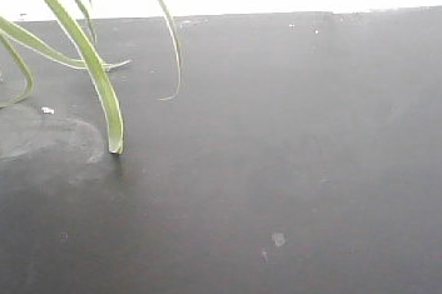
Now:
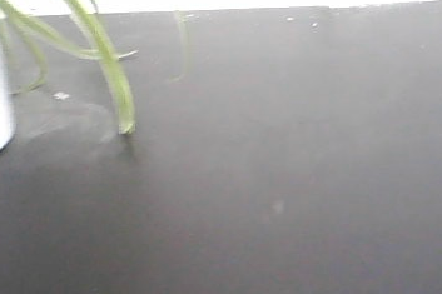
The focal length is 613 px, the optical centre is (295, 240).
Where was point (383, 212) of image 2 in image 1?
[395, 242]
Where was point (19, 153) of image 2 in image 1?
[0, 174]
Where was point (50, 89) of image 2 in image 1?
[36, 103]
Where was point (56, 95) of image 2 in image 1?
[43, 110]
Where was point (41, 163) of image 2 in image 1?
[25, 185]
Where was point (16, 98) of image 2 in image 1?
[0, 112]
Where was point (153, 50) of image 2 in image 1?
[147, 59]
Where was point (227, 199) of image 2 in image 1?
[225, 227]
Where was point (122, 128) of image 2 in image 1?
[111, 146]
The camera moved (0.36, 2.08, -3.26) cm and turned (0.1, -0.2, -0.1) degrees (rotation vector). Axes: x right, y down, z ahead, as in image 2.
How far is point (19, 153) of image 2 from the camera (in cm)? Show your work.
Same point in image 1: (0, 174)
Lens distortion: small
With the camera's turn undone = (0, 174) rotated by (-0.1, 0.2, 0.1) degrees = (3, 175)
Shift in y = 175 − 153 = 22 px
Pixels from centre = 175 − 240 = -65 px
Depth = (focal length × move down − pixels from centre × move ahead) / shift = (613 × 2.08 − (-65) × (-3.26)) / 22 = (1275.04 − 211.9) / 22 = 1063.14 / 22 = 48.3 cm
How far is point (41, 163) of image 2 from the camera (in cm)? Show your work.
Same point in image 1: (25, 185)
Lens distortion: small
With the camera's turn undone = (25, 185) rotated by (-0.1, 0.2, 0.1) degrees = (28, 186)
Shift in y = 186 − 163 = 23 px
Pixels from centre = 186 − 240 = -54 px
Depth = (focal length × move down − pixels from centre × move ahead) / shift = (613 × 2.08 − (-54) × (-3.26)) / 23 = (1275.04 − 176.04) / 23 = 1099 / 23 = 47.8 cm
